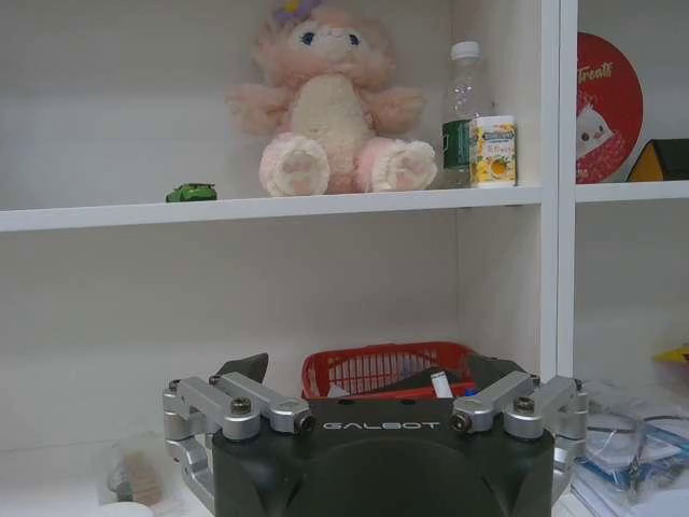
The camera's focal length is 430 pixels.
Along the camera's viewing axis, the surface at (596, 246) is 72cm out.
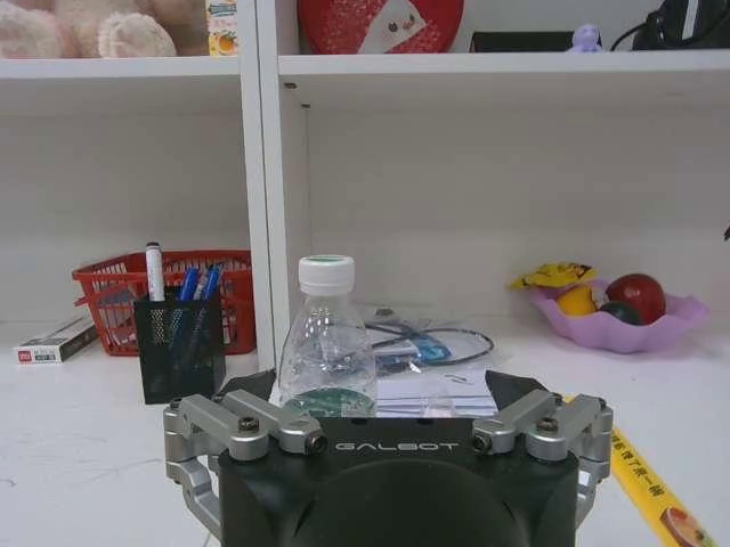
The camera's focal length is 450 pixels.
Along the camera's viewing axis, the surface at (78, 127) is 69cm out.
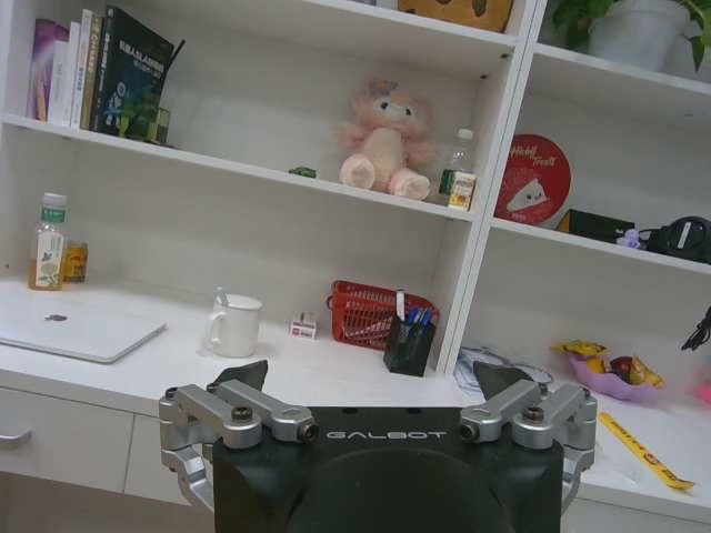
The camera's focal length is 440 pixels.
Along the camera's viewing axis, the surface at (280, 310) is 117cm out.
